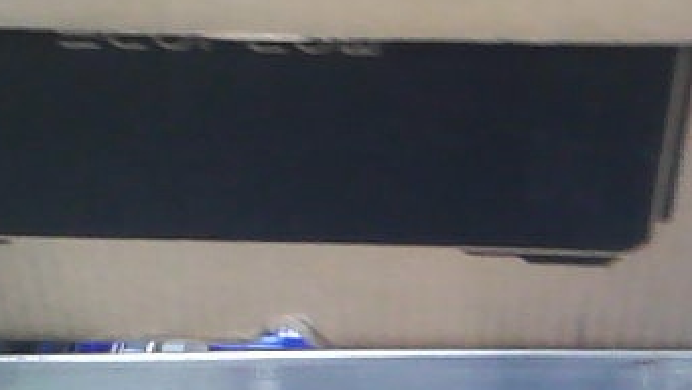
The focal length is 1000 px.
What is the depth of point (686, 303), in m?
0.304
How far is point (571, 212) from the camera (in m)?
0.287
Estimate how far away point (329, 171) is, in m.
0.283
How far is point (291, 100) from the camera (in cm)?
27.2
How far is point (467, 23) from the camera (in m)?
0.243
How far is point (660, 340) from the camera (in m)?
0.312
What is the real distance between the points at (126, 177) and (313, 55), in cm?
6.8
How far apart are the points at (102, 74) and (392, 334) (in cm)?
11.9
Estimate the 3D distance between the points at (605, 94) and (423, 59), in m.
0.050
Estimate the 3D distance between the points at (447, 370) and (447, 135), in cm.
8.4
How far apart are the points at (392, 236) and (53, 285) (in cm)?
10.6
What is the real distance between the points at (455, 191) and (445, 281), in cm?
3.3
